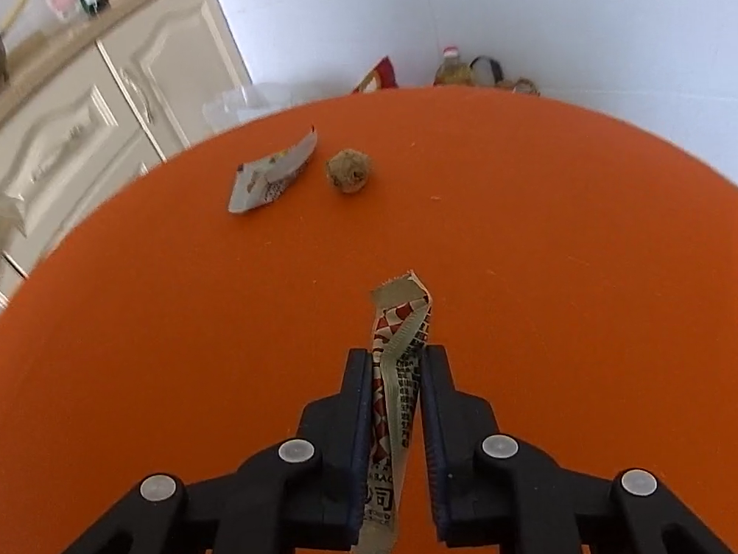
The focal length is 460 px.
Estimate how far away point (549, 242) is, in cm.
20.2
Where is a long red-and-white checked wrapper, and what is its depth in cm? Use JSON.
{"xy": [398, 342], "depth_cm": 11.3}
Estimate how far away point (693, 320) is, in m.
0.157
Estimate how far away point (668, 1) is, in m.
0.762
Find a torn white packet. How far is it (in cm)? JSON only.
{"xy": [273, 177], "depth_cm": 26.9}
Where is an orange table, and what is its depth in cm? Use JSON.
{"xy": [621, 291], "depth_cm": 17.6}
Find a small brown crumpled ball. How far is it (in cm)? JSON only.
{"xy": [349, 169], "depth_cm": 25.2}
